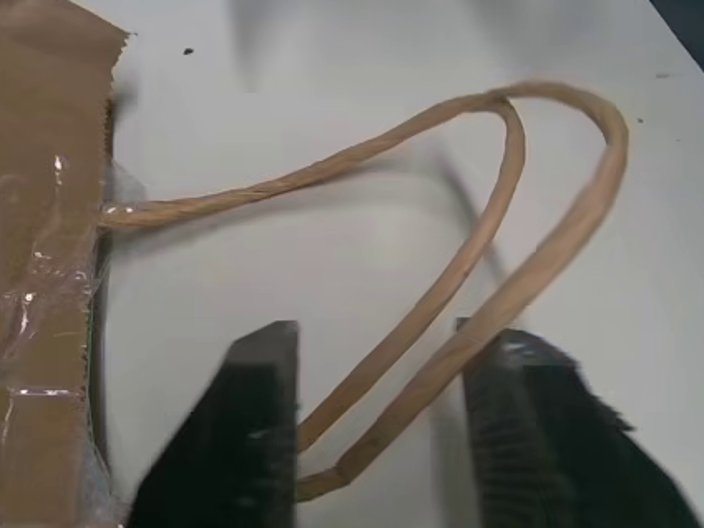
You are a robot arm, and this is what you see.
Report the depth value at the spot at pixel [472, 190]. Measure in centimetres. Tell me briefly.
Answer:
In this image, the depth of the spot at pixel [472, 190] is roughly 14 centimetres.
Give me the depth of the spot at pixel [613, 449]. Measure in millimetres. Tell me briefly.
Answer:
Seen from the camera, the spot at pixel [613, 449] lies at a depth of 74 millimetres.
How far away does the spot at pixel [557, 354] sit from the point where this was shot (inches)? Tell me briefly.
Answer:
The distance from the camera to the spot at pixel [557, 354] is 4 inches.
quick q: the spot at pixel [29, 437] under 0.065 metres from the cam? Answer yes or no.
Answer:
no
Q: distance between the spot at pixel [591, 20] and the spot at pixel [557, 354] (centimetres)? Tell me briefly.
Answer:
From the spot at pixel [591, 20] to the spot at pixel [557, 354] it is 13 centimetres.
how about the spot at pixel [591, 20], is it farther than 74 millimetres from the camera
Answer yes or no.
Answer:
yes
